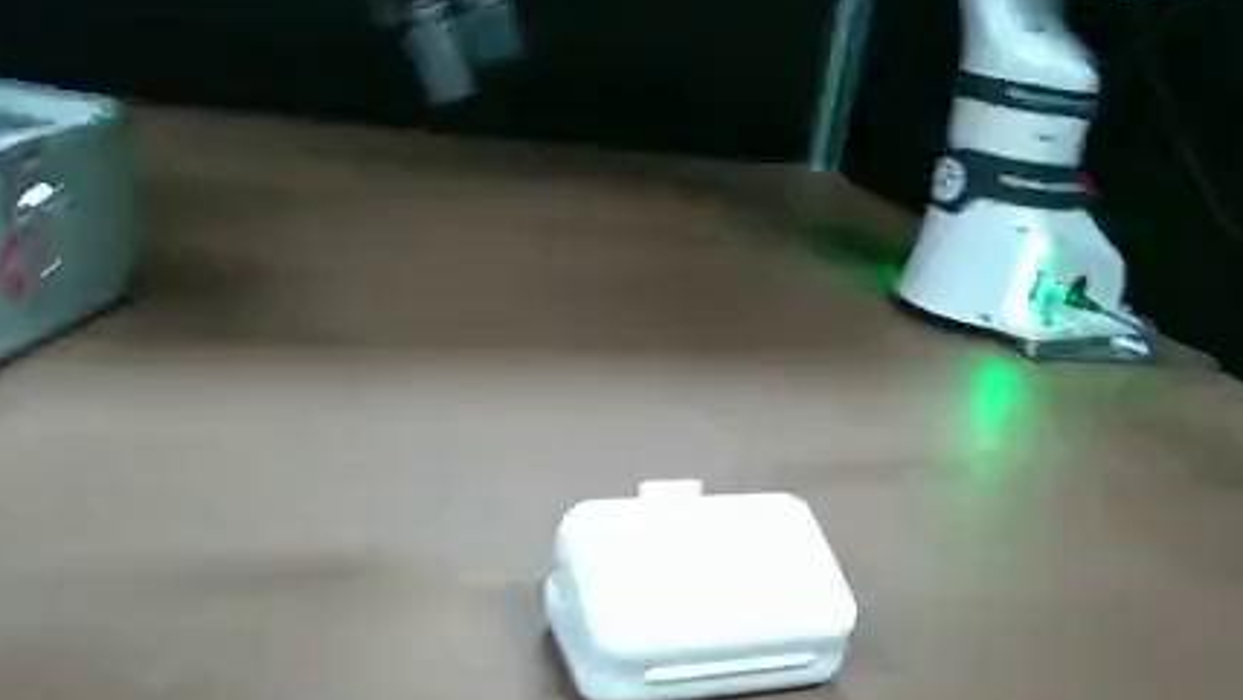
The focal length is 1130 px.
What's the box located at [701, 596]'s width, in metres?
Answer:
To fit around the box located at [701, 596], the fingers should spread 0.115 m.
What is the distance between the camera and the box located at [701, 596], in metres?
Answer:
Relative to the camera, the box located at [701, 596] sits at a depth of 0.414 m.
